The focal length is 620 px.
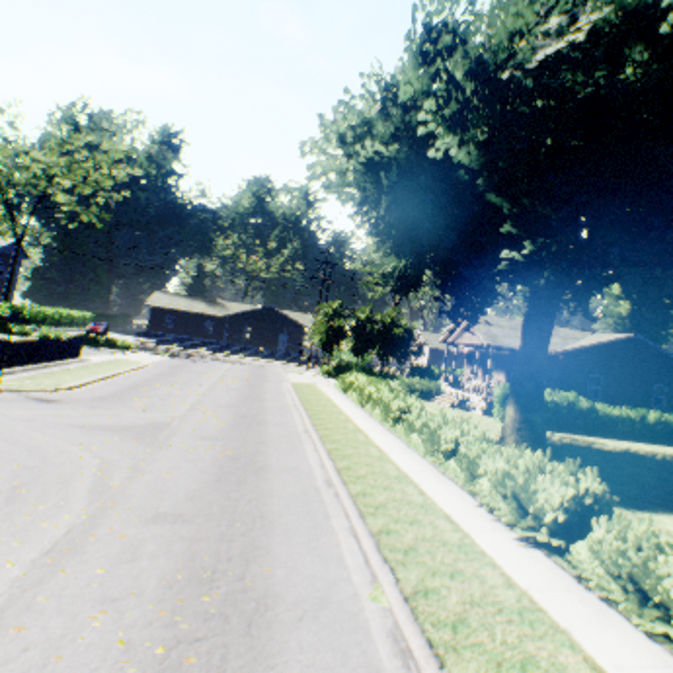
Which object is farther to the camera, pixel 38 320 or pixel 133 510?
pixel 38 320

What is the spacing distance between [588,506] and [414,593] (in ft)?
14.7

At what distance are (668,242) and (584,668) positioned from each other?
13.1 metres

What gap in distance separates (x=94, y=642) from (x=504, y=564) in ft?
19.9

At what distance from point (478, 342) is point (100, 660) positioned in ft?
121

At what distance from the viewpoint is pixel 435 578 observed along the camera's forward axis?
368 inches

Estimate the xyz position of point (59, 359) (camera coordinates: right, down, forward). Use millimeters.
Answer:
(-14399, 1009, 37111)

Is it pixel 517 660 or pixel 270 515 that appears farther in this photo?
pixel 270 515

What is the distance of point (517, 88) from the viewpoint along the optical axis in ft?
49.9

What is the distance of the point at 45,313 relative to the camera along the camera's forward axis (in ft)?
250

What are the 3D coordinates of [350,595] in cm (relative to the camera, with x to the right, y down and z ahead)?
(27, 339, 877)

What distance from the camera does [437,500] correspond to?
14.3 metres

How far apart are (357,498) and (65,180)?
67.1m

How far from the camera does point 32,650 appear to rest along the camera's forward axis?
6.80 meters

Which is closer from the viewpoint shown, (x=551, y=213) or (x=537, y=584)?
(x=537, y=584)

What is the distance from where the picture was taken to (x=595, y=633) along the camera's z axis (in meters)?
7.93

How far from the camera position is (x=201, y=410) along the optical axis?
82.1 ft

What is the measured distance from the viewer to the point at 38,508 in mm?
11191

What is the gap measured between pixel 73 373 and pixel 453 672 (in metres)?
27.9

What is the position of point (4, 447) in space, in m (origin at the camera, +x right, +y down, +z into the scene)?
(-6.83, 2.25, 15.11)

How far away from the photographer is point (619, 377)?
39914mm

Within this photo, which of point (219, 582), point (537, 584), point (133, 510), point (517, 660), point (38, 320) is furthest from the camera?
point (38, 320)

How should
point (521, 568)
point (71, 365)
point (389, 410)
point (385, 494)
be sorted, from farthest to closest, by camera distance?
point (71, 365) > point (389, 410) > point (385, 494) > point (521, 568)
